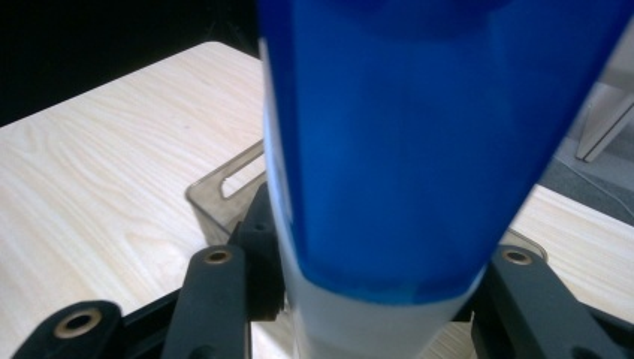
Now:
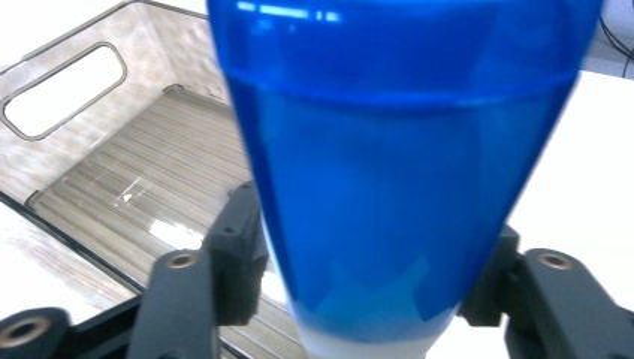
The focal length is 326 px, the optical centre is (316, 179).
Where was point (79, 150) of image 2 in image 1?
[242, 206]
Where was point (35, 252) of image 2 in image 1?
hidden
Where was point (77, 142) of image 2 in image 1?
[243, 201]
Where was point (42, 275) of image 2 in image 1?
hidden
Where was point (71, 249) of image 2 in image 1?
hidden
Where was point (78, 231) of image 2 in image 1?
hidden
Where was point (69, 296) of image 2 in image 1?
hidden
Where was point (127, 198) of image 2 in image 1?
hidden
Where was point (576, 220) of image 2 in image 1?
hidden
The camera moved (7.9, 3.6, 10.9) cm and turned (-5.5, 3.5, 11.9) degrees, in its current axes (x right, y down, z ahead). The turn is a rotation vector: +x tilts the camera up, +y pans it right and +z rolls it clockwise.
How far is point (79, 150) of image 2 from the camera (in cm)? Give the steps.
Same point in image 1: (242, 206)
Lens distortion: small
With the camera's turn undone = (242, 206) rotated by (5.5, -3.5, -11.9) degrees = (225, 192)
Disparity in x = 225 - 79 = 146 px
Pixels from centre = 225 - 316 = -91 px
Depth = (focal length · move right - pixels from centre · move ahead) / disparity = (326 · 7.9 - (-91) · 10.9) / 146 = (2575.4 - (-991.9)) / 146 = 3567.3 / 146 = 24.4 cm
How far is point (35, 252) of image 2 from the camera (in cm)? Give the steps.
Same point in image 1: hidden, so can't triangulate
Depth ≈ 20.3 cm
